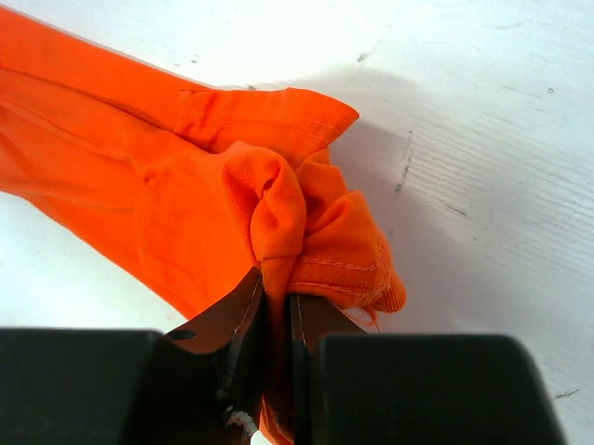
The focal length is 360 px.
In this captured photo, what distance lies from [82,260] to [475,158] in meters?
0.33

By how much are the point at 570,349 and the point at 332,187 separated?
0.13 metres

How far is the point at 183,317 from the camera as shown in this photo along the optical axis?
0.28 m

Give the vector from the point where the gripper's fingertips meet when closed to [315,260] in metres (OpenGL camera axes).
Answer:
(0.012, 0.006, 0.029)

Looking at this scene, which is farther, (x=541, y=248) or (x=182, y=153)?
(x=182, y=153)

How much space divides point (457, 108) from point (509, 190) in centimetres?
4.7

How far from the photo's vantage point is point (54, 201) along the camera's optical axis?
333 millimetres

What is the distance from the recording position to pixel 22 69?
0.35 meters

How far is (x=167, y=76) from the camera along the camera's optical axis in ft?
0.85

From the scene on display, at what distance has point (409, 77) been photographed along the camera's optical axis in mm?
187

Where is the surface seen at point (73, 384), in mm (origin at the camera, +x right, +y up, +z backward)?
(-19, -13, -30)

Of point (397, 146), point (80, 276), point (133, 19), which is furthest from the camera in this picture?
point (80, 276)

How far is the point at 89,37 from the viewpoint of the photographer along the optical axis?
30.5cm

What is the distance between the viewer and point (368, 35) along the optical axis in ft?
0.64

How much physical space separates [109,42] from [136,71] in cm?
5.0

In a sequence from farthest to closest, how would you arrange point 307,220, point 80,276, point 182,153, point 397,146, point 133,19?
point 80,276 → point 133,19 → point 182,153 → point 397,146 → point 307,220

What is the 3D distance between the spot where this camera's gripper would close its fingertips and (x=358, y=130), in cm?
9.7

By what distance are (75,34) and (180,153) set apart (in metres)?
0.18

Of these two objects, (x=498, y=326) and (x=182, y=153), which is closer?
(x=498, y=326)

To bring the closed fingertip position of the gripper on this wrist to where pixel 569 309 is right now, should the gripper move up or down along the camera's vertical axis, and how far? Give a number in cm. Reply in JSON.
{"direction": "down", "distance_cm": 2.0}

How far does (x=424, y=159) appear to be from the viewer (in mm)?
187

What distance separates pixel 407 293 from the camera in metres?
0.20

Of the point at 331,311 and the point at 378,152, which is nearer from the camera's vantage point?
the point at 331,311

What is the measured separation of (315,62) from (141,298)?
8.86 inches

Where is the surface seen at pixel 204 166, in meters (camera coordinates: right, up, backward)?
(-0.058, 0.039, -0.227)

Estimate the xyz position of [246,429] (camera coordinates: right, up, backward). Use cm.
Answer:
(-1.2, -4.8, -8.5)

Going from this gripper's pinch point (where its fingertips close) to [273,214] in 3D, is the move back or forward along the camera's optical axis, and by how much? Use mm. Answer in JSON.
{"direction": "back", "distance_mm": 26}
